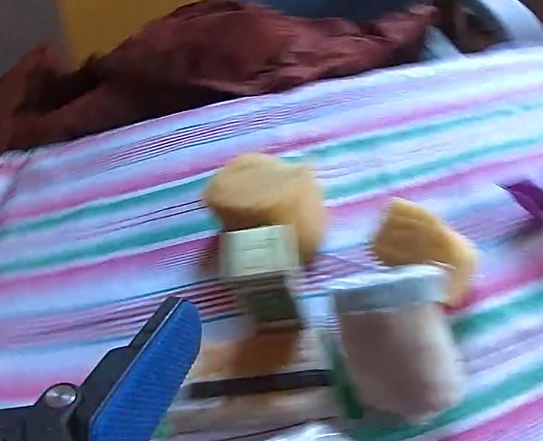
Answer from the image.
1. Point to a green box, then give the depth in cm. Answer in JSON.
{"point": [263, 271], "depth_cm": 21.4}
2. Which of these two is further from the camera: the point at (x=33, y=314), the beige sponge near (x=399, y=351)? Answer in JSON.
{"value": "point at (x=33, y=314)"}
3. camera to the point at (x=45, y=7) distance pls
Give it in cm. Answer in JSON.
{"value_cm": 82.4}
